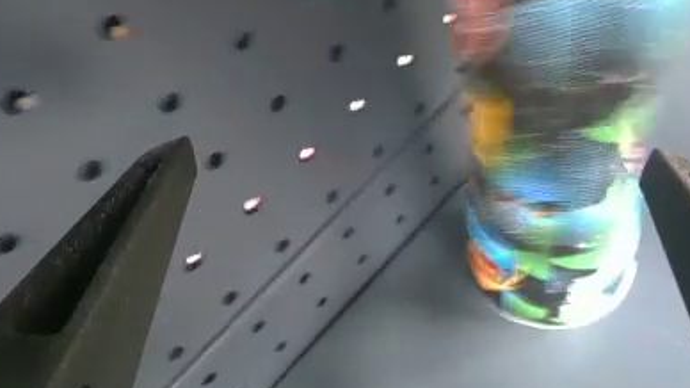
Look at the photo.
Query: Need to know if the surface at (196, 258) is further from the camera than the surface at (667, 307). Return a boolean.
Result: False
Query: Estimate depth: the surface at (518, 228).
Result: Approx. 19.2 centimetres.
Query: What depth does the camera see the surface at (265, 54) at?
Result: Approx. 15.5 centimetres.
